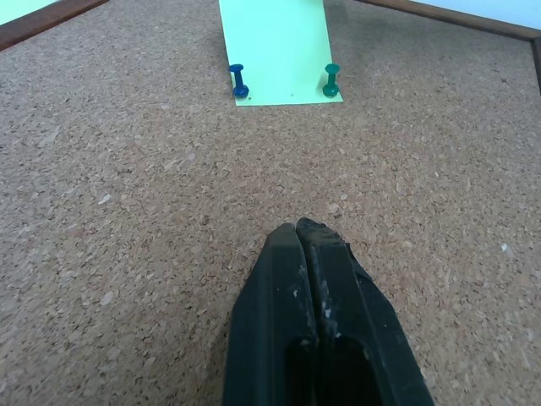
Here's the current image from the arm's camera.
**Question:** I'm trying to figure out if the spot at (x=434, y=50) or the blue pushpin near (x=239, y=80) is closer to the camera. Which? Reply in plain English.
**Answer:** The blue pushpin near (x=239, y=80), by the look of it.

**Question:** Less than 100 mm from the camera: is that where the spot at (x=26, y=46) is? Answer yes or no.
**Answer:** no

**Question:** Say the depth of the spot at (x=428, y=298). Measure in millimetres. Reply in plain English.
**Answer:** That's 100 mm.

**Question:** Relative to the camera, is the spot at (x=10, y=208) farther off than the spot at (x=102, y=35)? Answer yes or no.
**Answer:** no

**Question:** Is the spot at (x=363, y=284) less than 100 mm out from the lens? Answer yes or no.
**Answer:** yes

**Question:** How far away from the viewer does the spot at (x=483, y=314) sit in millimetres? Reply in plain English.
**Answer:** Estimated at 98 mm.

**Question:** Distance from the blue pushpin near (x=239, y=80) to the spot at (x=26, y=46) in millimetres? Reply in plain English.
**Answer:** Best guess: 117 mm.

